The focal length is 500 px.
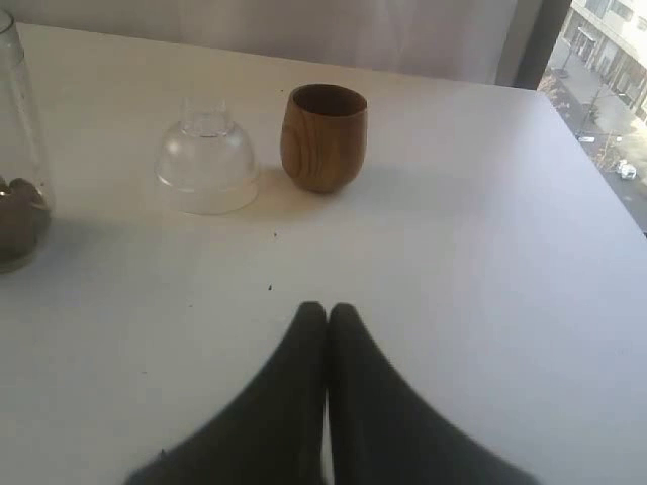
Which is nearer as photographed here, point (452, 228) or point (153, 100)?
point (452, 228)

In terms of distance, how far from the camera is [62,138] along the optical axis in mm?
469

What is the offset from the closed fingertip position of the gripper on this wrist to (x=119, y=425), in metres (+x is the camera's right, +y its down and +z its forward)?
(-0.103, 0.070, 0.133)

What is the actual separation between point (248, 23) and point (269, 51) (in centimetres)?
4.5

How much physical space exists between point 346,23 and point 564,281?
1.504 ft

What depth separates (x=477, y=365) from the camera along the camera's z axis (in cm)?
30.7

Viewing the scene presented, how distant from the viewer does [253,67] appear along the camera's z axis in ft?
2.179

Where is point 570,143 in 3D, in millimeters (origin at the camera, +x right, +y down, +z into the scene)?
(285, -88, 576)

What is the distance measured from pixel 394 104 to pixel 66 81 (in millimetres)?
382

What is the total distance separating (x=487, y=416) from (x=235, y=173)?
0.250 metres

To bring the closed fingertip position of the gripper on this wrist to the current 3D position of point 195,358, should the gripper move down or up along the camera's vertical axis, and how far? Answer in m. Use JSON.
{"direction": "down", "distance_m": 0.046}

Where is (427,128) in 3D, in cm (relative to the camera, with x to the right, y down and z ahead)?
(12.0, -10.5, 57.2)

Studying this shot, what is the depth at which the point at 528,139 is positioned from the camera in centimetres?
57.5

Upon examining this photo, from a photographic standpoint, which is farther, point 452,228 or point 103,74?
point 103,74

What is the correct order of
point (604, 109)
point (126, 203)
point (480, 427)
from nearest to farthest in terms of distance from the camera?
point (480, 427) → point (126, 203) → point (604, 109)

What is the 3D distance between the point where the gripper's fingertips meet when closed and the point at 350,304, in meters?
0.217

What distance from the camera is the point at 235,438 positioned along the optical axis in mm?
65

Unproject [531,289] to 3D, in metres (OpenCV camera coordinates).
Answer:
(0.153, 0.051, 0.368)

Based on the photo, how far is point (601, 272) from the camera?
1.288 ft

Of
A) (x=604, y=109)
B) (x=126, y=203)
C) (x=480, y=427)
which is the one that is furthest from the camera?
(x=604, y=109)

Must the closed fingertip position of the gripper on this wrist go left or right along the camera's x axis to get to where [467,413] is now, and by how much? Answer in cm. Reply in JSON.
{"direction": "right", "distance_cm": 7.9}

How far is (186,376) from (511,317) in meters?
0.215

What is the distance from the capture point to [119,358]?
285mm

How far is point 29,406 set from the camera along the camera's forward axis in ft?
0.843

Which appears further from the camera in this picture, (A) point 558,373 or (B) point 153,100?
(B) point 153,100

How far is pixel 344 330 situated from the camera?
0.104 m

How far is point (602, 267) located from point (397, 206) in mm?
167
